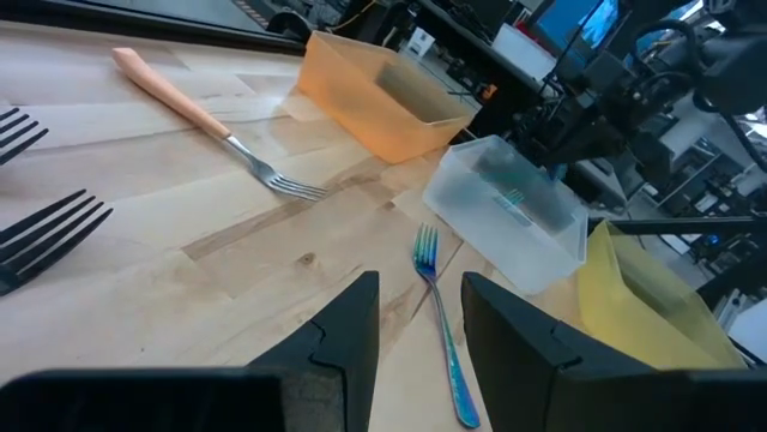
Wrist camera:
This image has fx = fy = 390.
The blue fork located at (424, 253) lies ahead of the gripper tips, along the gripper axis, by 0.234 meters.
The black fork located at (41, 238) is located 0.182 meters from the end effector's fingertips.
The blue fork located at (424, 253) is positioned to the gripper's right.
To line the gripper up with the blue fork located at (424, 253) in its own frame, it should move 0.024 meters right and 0.098 meters down.
